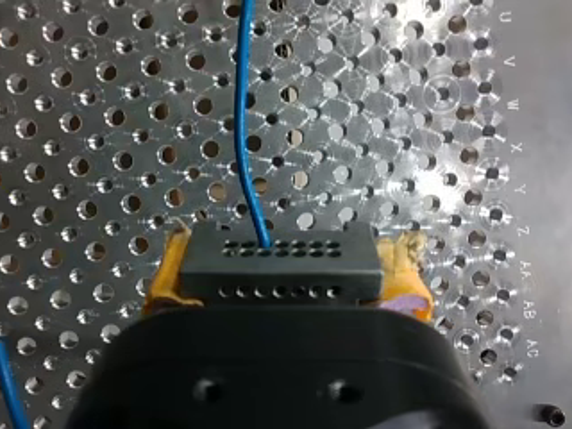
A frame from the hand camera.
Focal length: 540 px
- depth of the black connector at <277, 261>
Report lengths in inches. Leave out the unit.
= 4.4
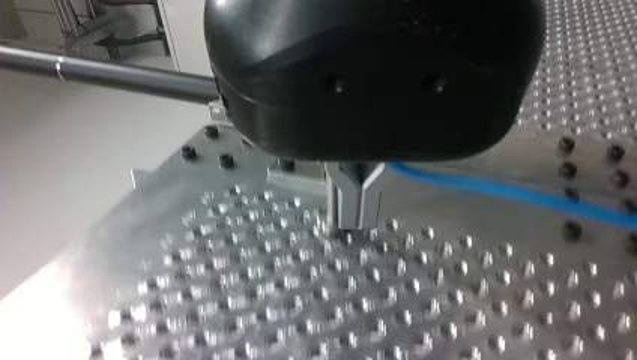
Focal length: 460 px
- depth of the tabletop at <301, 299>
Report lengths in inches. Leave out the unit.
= 8.6
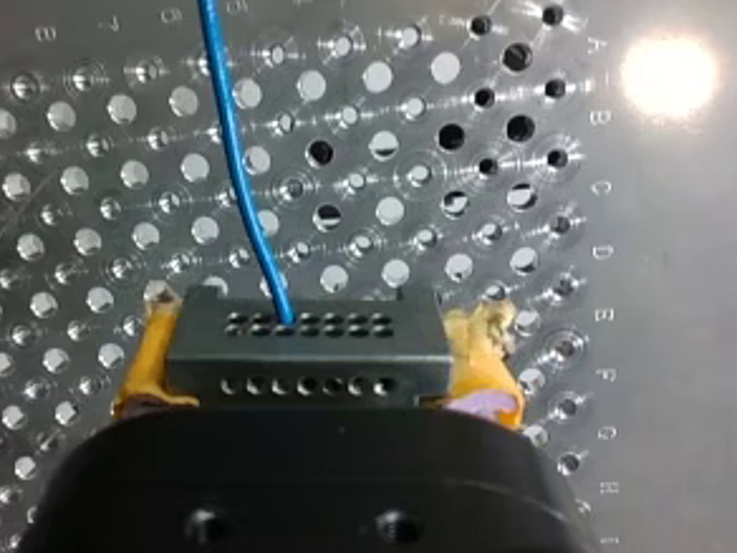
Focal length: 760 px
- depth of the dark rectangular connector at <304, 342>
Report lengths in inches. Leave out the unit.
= 4.3
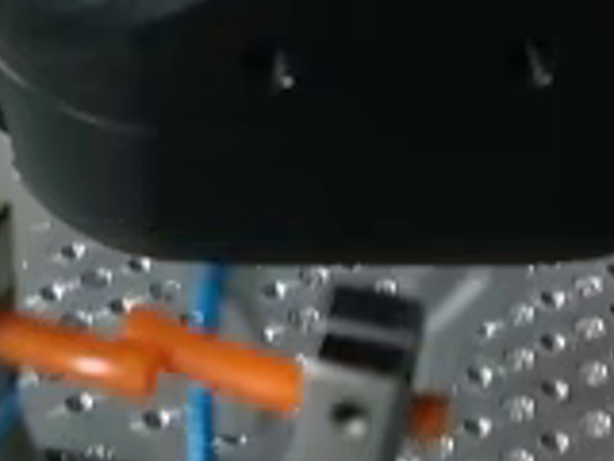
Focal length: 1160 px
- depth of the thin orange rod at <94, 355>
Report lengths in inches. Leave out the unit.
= 2.6
